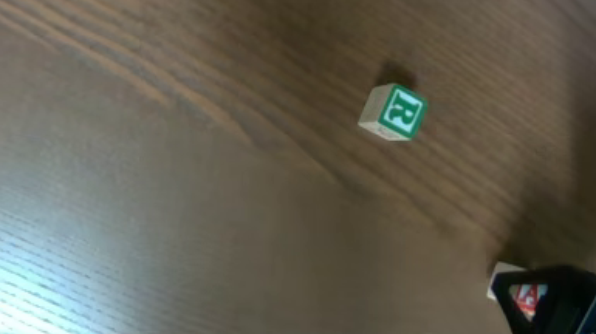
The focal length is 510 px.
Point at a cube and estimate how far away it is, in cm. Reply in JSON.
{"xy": [395, 109], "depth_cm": 34.0}
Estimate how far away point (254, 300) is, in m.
0.37
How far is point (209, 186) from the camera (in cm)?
35.0
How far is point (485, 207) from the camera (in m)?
0.40
